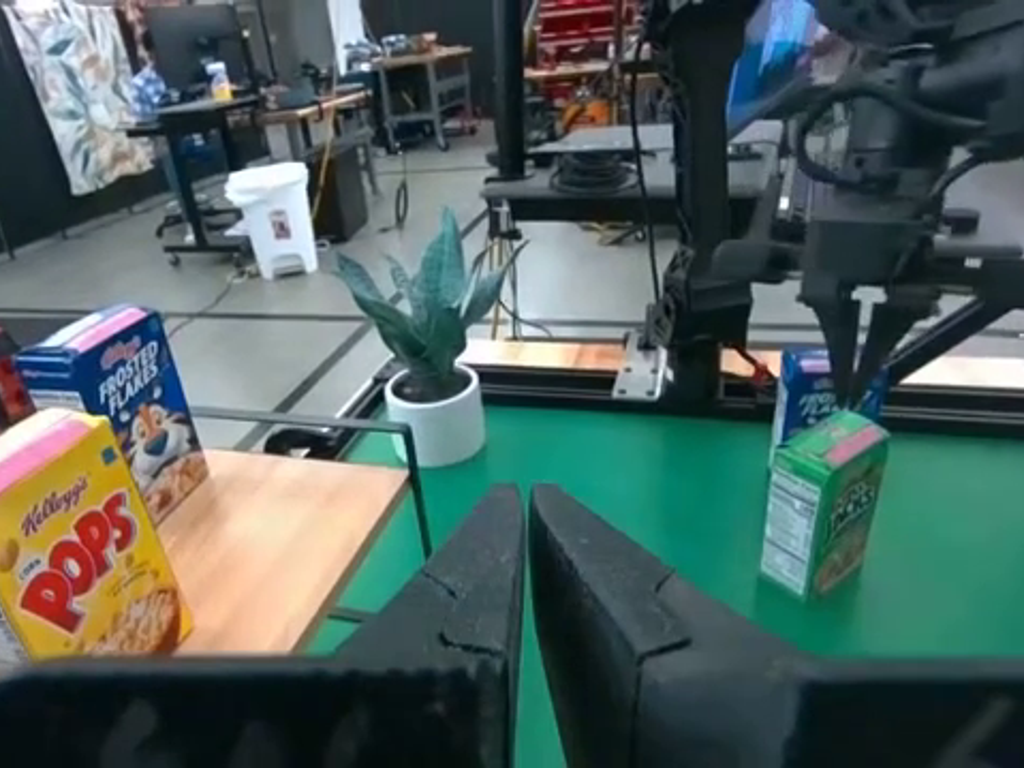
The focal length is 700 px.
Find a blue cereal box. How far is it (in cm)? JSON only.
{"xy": [97, 371], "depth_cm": 37.7}
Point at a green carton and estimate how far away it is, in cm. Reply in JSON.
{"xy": [832, 458], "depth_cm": 45.3}
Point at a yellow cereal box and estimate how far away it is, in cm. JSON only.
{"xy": [24, 531], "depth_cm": 25.9}
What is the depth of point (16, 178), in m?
5.028
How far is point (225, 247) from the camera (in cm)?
452.5
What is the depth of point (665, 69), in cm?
62.4
